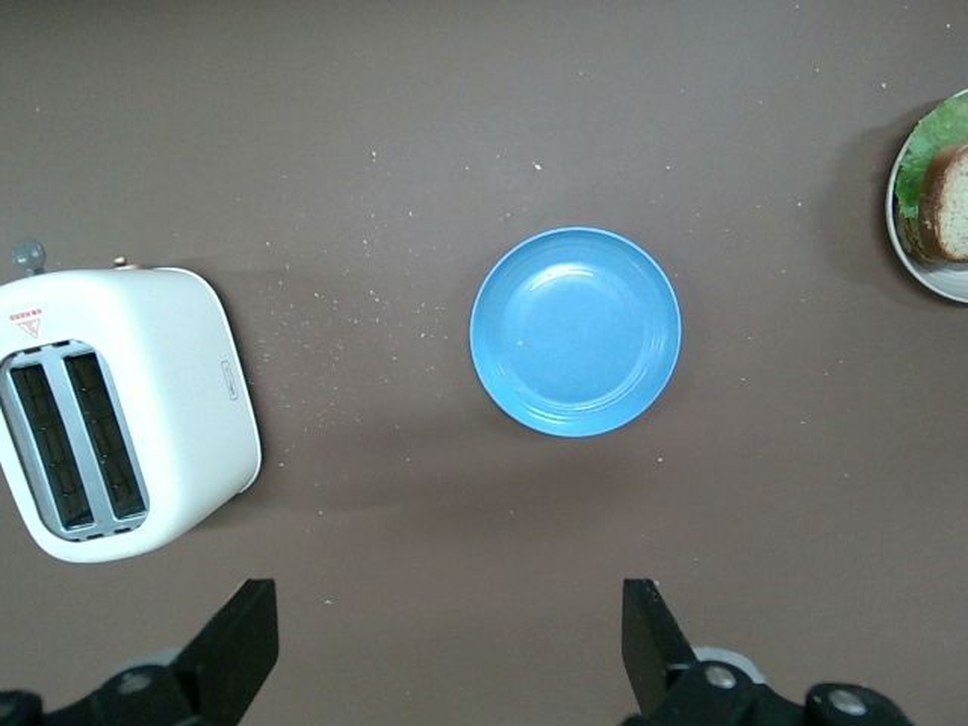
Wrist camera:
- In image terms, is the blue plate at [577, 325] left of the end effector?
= no
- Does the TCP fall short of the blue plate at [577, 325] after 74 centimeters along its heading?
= no
